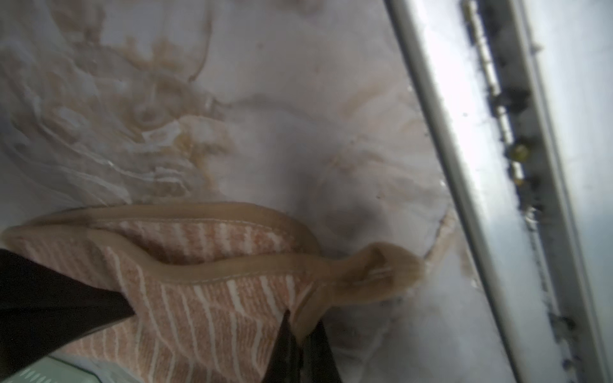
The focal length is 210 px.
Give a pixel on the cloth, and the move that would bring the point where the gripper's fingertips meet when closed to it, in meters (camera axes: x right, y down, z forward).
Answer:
[205, 298], offset (-0.049, -0.002, 0.011)

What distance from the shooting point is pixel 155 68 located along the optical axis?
0.075 meters

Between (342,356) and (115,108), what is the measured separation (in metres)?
0.137

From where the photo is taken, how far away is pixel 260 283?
91 mm

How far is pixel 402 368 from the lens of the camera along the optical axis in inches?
3.38

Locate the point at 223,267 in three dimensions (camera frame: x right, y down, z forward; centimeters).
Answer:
(-3.6, 3.1, 9.6)

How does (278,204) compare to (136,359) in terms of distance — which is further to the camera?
(136,359)

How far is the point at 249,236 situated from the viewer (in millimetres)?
86

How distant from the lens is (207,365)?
0.128 metres

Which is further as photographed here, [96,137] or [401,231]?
[96,137]

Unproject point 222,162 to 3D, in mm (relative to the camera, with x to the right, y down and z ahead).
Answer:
(-30, -11, 79)

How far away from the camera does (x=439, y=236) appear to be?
0.064 m

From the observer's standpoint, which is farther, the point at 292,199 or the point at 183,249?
the point at 183,249

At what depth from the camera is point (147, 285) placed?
119mm

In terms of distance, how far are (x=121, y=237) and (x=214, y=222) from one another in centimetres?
6.8

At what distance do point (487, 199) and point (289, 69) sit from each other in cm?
6.3

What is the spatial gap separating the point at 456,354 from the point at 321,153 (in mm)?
82

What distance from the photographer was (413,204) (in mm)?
63
